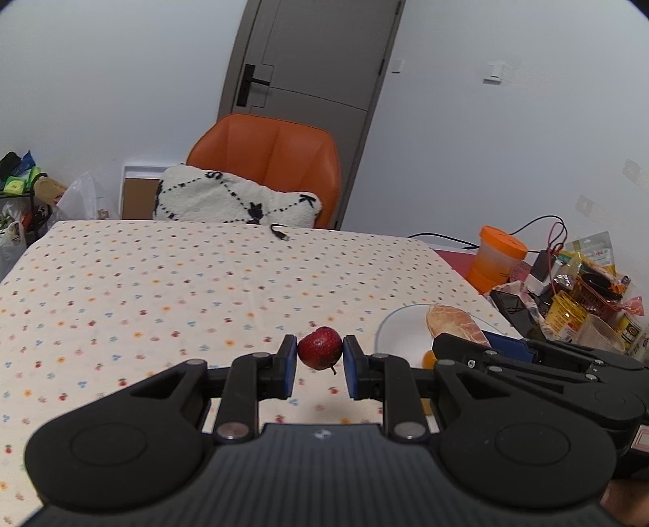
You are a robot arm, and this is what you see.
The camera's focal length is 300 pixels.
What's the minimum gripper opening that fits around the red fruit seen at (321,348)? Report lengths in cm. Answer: Approximately 2.3 cm
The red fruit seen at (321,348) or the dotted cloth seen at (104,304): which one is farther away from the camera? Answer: The dotted cloth
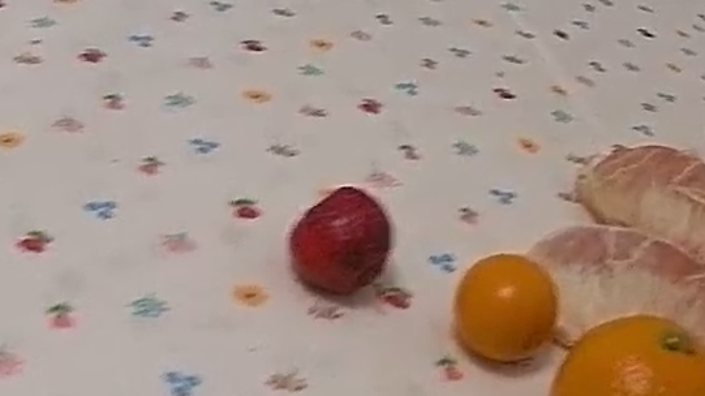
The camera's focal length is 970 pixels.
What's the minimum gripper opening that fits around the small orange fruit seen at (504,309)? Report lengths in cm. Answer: Approximately 2.4 cm
